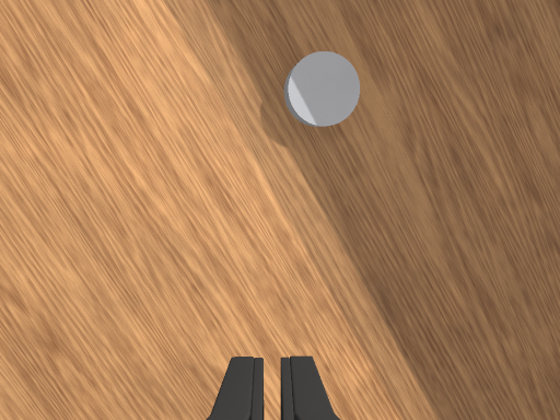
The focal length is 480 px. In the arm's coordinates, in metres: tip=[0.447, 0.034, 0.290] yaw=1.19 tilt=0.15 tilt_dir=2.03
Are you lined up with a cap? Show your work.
Cap: at (322, 89)
Going straight down, the gripper lands at: (235, 209)
Error right in the picture ≈ 0.055 m
Error up in the picture ≈ 0.077 m
Picture right, in the arm's axes = (cos(yaw), sin(yaw)) = (cos(1.19), sin(1.19)) = (0.372, 0.928)
Picture up, in the arm's axes = (-sin(yaw), cos(yaw)) = (-0.928, 0.372)
Move = error right × picture right + error up × picture up = 0.055 × (0.372, 0.928) + 0.077 × (-0.928, 0.372) = (-0.051, 0.080) m
Goal = tip + move = (0.447, 0.034) + (-0.051, 0.080) = (0.396, 0.114) m
Distance to move = √((-0.051)² + 0.080²) = 0.095 m
Lined up (within 0.02 m)? 0.095 ≥ 0.02, so no
